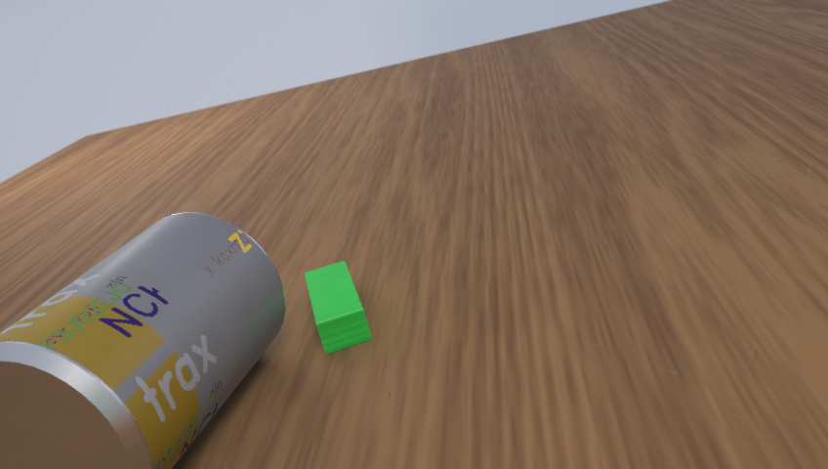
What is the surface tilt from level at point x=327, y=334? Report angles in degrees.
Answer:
90
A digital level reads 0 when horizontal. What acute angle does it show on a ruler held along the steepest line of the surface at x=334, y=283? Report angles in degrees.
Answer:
0
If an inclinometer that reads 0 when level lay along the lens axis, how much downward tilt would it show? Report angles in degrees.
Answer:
21
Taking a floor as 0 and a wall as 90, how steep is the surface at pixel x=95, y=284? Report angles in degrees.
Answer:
9
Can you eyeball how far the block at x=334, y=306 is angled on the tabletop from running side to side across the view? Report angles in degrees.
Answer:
77
